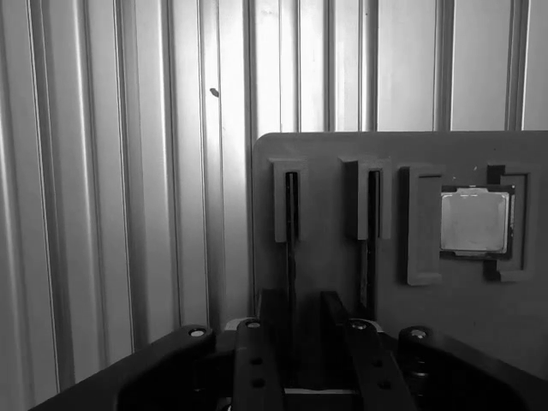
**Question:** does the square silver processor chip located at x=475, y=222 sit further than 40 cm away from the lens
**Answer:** Nope

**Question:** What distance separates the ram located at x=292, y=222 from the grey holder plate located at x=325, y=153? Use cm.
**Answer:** 4.0 cm

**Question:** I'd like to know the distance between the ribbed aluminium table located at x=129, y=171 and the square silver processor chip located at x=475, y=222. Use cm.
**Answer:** Estimated: 17.2 cm.

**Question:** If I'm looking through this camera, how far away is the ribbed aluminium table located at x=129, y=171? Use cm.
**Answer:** 16.9 cm.

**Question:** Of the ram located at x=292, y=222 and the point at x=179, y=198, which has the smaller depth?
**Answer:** The ram located at x=292, y=222 sits closer.

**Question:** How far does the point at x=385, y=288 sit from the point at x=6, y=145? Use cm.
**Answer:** Around 20.1 cm.

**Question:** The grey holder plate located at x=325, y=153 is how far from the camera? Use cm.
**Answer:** 16.3 cm from the camera.

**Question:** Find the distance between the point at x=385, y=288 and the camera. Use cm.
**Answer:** The depth is 17.1 cm.

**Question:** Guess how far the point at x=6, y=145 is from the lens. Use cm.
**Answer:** About 16.4 cm from the camera.

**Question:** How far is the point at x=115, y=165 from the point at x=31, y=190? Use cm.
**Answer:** Around 4.3 cm, point to point.

